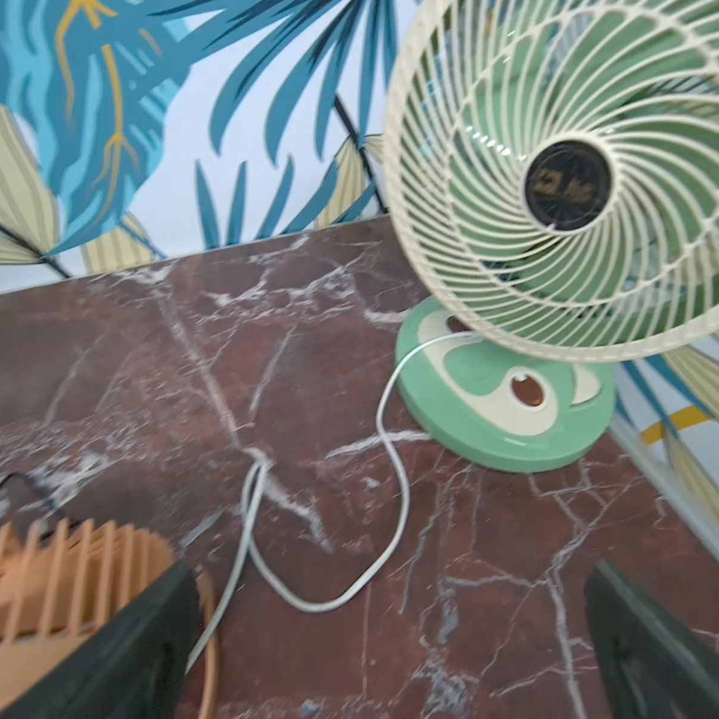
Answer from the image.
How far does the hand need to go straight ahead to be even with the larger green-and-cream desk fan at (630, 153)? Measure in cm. Looks like 15.8cm.
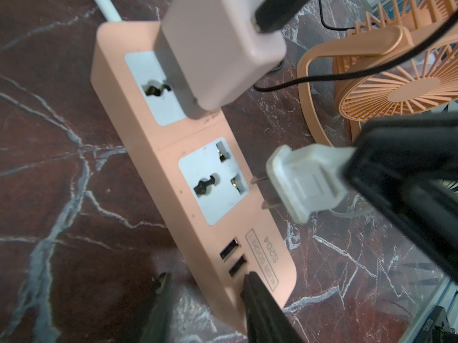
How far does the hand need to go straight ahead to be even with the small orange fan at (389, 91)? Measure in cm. Looks like 14.9cm.
